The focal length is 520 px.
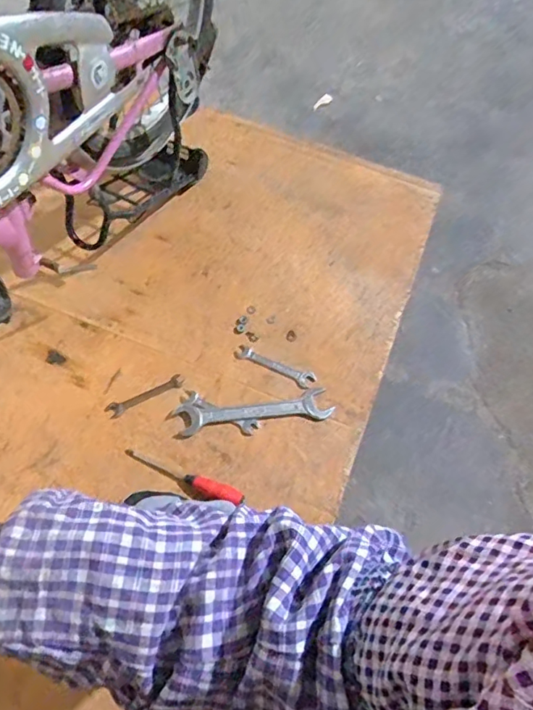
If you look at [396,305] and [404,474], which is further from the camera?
[396,305]

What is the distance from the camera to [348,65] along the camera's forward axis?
1263mm

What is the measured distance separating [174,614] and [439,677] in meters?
0.17

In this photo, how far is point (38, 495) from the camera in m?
0.35

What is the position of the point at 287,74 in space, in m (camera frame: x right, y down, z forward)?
(0.055, -0.713, 1.335)

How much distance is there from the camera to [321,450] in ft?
3.00

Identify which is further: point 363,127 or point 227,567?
point 363,127

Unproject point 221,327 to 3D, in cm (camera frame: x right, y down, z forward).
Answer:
(-8.7, -5.3, 101.0)

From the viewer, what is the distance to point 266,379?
96.0 cm

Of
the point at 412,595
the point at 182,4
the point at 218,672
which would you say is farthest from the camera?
the point at 182,4

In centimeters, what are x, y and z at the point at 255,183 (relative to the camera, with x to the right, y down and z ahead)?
(-2.2, -36.6, 112.0)

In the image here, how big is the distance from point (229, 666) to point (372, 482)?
675mm

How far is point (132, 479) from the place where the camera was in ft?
2.94

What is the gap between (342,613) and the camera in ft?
0.94

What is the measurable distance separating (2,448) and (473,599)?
33.89 inches

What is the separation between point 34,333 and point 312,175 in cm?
66.3

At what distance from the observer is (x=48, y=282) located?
40.61 inches

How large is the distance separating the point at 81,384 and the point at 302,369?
406mm

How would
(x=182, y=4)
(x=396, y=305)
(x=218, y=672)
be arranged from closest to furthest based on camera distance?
(x=218, y=672) < (x=182, y=4) < (x=396, y=305)

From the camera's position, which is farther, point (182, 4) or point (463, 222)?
point (463, 222)

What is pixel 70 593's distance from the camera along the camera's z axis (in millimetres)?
317

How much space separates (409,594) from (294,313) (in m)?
0.79

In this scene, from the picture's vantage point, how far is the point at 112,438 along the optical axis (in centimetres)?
91.3
